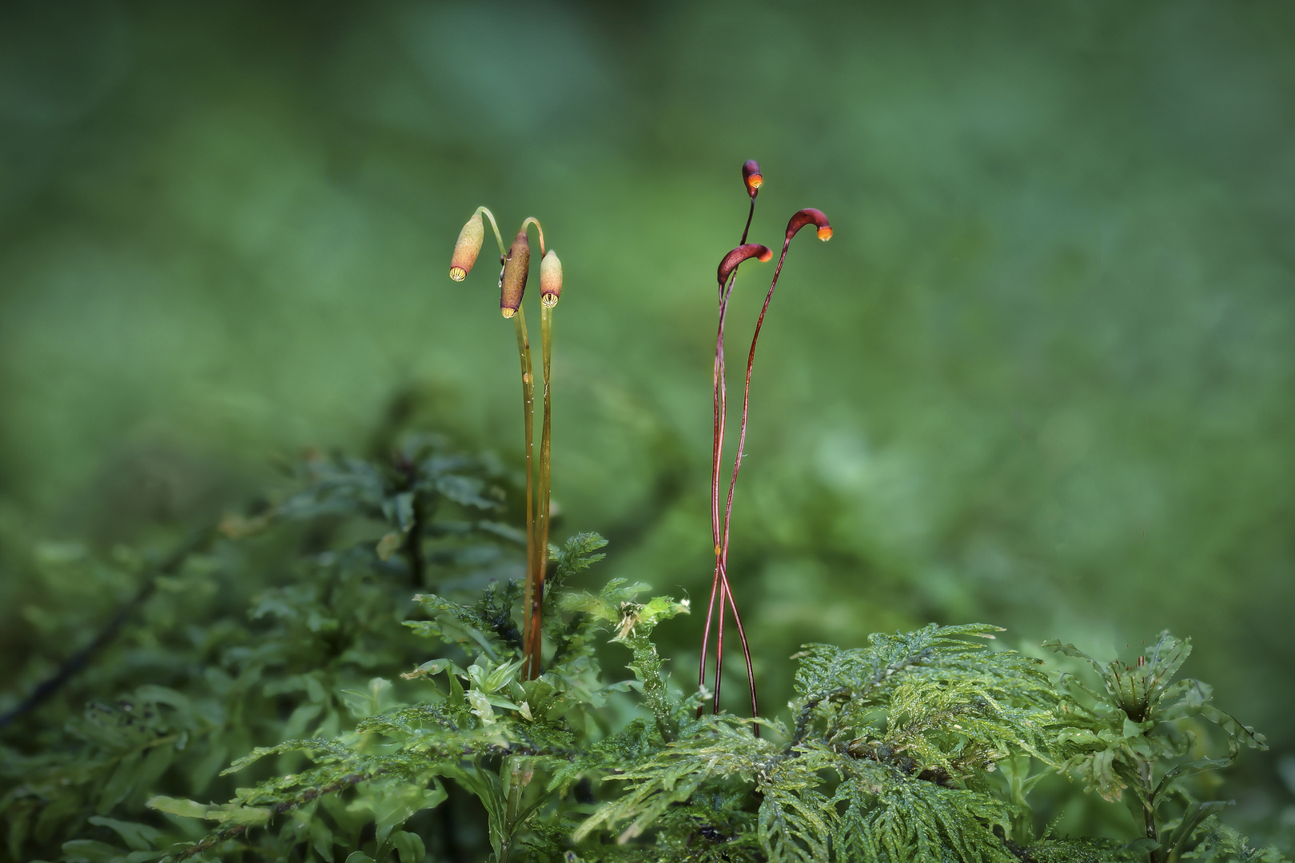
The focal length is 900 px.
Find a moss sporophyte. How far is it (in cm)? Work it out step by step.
Location: (720, 427)
Endpoints: (712, 710), (759, 167)
Size in pixels = √((759 - 712)² + (710 - 167)²) = 545 px
Real size ≈ 2.9 cm
Depth = focal length · real size / size in pixels = 900 · 2.9 / 545 = 4.8 cm
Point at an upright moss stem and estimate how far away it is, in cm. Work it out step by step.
Location: (716, 520)
Endpoints: (716, 710), (751, 198)
Size in pixels = √((751 - 716)² + (710 - 198)²) = 513 px
Real size ≈ 2.9 cm
Depth = focal length · real size / size in pixels = 900 · 2.9 / 513 = 5.1 cm
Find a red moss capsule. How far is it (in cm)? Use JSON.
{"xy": [514, 276], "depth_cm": 4.3}
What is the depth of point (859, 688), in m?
0.045
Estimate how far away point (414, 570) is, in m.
0.063
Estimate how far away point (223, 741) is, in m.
0.059
